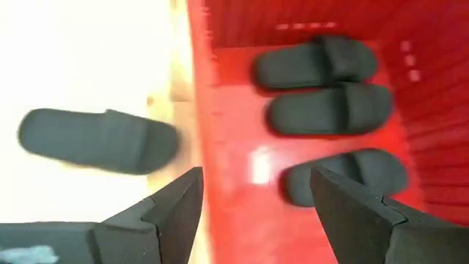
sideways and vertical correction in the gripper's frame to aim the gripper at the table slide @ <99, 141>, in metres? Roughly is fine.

Left 0.21 metres / down 0.08 metres.

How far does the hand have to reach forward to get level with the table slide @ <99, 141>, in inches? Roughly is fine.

9 inches.

